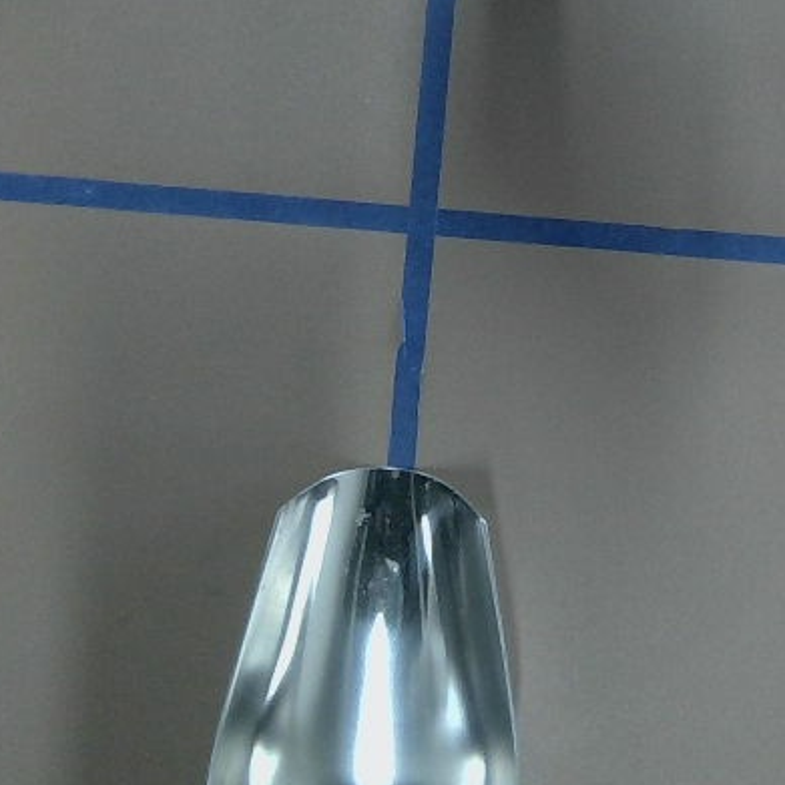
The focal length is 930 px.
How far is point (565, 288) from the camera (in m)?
0.337
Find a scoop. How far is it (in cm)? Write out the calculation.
Location: (364, 737)
Edges: (239, 658), (504, 658)
Span in pixels = 504 - 239 = 265 px
True span ≈ 8.9 cm
Distance from the camera = focal length * true span / span in pixels = 930 * 8.9 / 265 = 31.2 cm
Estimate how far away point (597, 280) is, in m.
0.337
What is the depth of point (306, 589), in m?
0.313
